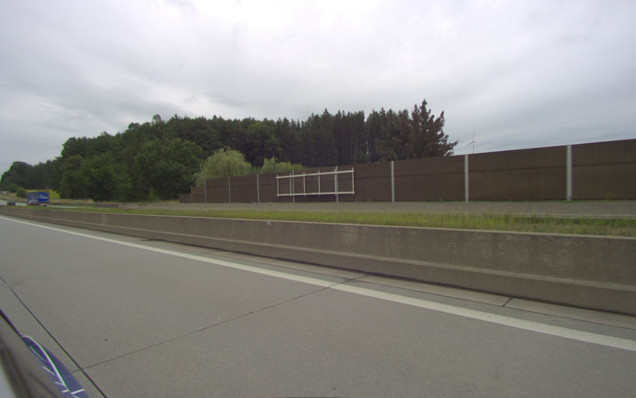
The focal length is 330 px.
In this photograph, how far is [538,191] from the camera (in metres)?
21.4

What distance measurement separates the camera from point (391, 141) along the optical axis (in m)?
30.5

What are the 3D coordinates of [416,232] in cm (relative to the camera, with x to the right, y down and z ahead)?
(195, 64, 622)

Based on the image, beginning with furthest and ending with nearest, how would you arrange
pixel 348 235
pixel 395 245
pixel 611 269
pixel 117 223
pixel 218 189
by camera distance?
1. pixel 218 189
2. pixel 117 223
3. pixel 348 235
4. pixel 395 245
5. pixel 611 269

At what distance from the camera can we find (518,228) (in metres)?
5.52

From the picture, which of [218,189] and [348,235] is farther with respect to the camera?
[218,189]

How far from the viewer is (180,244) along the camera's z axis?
463 inches

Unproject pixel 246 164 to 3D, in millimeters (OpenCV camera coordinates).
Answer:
(-12794, -6176, 63440)

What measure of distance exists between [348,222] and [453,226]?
245cm

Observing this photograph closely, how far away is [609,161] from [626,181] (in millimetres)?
1315

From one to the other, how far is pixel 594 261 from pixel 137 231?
1529 cm

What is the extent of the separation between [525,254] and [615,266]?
1016mm

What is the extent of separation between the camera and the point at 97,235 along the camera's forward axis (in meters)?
15.1

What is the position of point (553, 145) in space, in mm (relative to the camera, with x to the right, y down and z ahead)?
(15121, -3182, 20761)

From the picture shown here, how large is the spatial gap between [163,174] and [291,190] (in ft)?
127

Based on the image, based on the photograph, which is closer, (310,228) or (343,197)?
(310,228)

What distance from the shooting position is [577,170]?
65.9 feet

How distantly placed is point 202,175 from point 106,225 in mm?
44313

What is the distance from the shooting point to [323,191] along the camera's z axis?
33100 mm

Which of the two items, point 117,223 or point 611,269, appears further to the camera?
point 117,223

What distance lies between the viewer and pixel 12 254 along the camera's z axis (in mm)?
9760

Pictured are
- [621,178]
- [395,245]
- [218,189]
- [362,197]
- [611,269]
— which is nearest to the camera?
[611,269]

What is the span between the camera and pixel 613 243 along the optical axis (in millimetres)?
4420
